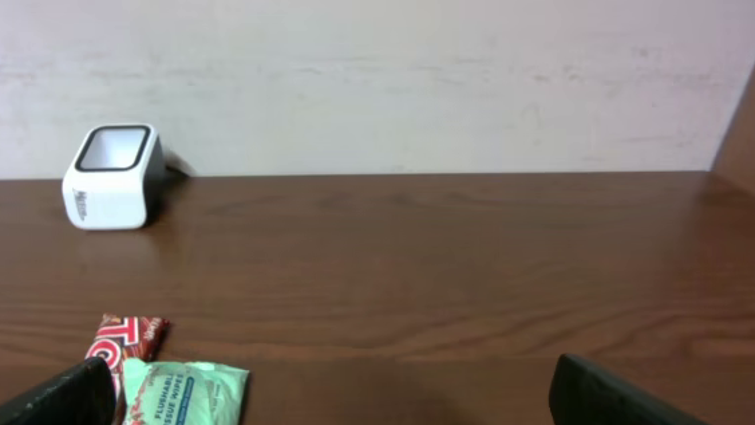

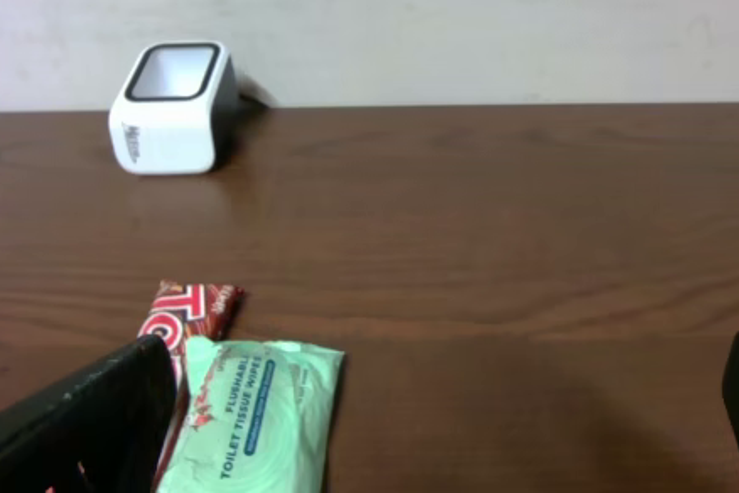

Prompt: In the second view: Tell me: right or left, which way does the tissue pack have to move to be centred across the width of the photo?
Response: right

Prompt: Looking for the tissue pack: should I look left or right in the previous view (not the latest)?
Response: left

